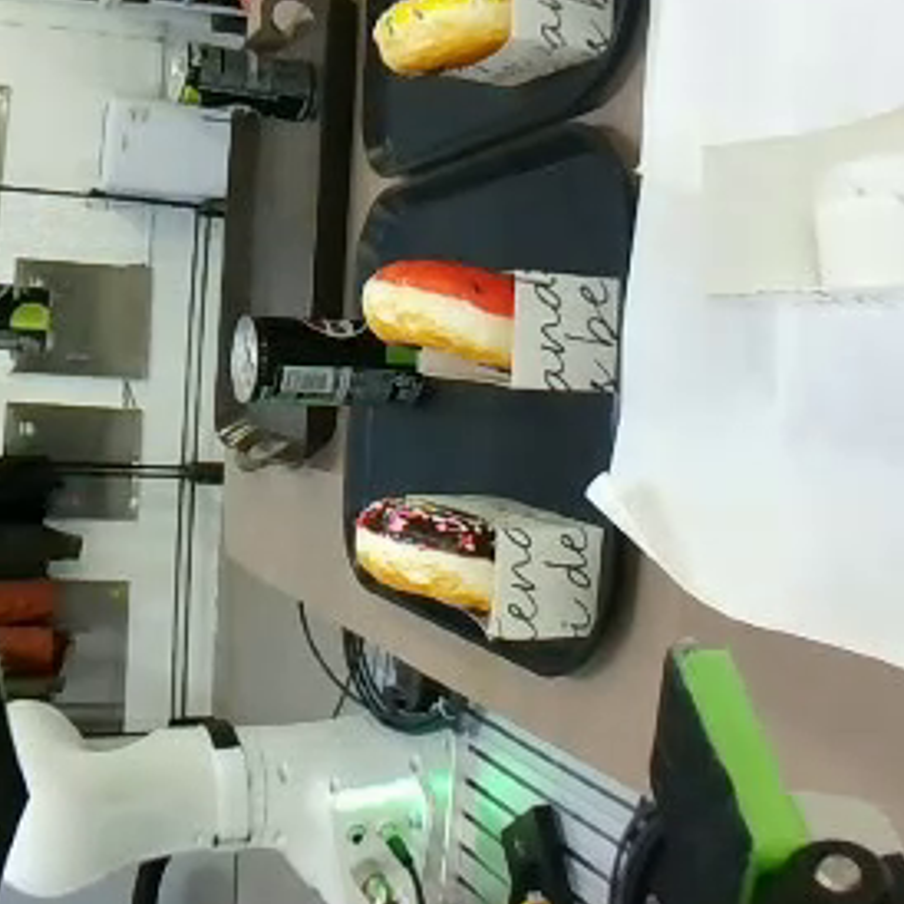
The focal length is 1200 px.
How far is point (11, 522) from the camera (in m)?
3.075
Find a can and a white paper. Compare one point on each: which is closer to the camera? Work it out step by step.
Can: at (291, 367), depth ~ 64.6 cm
White paper: at (562, 351), depth ~ 49.1 cm
Depths: 49.1 < 64.6
Closer: white paper
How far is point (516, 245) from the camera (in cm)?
58.8
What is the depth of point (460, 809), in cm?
78.3
